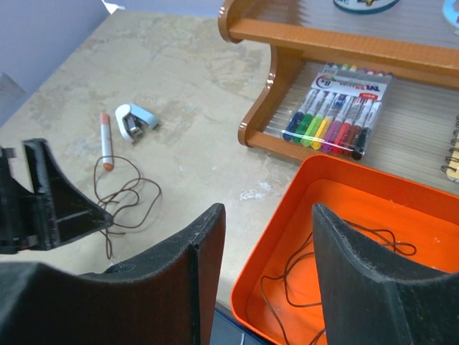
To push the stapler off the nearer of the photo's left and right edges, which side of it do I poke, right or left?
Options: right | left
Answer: right
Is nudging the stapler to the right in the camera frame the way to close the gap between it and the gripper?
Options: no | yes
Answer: yes
